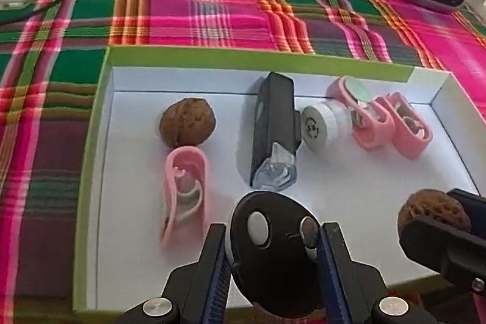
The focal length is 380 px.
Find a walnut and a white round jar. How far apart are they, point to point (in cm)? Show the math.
Walnut: pixel (187, 122), depth: about 18.6 cm
White round jar: pixel (322, 123), depth: about 20.7 cm
Gap in the image plane: about 7.0 cm
Depth gap = 20.7 - 18.6 = 2.1 cm
Total distance = sqrt(gap in the image plane^2 + depth gap^2) = sqrt(7.0^2 + 2.1^2) = 7.3 cm
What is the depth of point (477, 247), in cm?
11.4
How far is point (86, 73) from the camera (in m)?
0.223
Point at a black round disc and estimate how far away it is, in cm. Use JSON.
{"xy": [270, 258], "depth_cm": 10.7}
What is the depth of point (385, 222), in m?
0.202
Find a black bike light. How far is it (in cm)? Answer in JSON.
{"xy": [273, 123], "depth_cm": 19.2}
